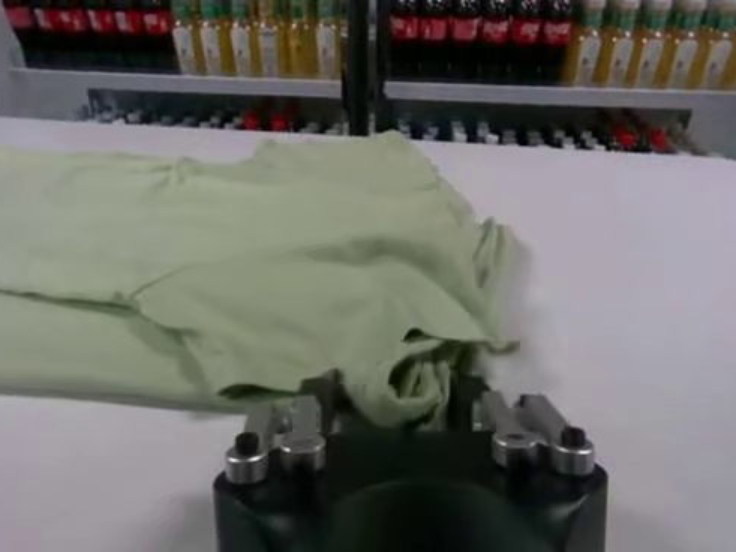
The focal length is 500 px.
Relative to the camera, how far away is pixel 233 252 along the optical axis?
0.344 metres

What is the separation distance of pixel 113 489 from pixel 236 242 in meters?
0.195

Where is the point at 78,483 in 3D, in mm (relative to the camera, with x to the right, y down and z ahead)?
(-117, 84, 203)

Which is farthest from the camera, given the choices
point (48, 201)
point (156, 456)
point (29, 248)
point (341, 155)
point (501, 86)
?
point (501, 86)

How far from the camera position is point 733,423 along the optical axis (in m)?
0.228

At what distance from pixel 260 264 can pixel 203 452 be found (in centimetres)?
13.5

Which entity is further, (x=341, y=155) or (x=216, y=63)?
(x=216, y=63)

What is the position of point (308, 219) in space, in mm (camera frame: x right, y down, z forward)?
(-46, -43, 384)

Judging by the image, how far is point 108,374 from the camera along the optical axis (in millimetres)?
250

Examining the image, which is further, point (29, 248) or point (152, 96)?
point (152, 96)

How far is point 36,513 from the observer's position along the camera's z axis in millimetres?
190

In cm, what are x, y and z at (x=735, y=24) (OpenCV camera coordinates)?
(83.9, -57.3, 110.8)

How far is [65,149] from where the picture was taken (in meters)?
0.536

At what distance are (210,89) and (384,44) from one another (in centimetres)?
47.0

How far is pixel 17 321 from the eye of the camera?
0.287 m

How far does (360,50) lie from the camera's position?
44.74 inches

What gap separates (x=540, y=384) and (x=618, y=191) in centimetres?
29.1

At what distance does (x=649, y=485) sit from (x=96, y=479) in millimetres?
228

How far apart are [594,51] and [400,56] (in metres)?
0.463

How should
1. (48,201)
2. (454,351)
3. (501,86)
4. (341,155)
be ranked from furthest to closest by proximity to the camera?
(501,86)
(341,155)
(48,201)
(454,351)

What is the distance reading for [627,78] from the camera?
1191 millimetres

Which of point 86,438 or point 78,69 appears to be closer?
point 86,438

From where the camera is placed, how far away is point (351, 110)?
1.204 metres
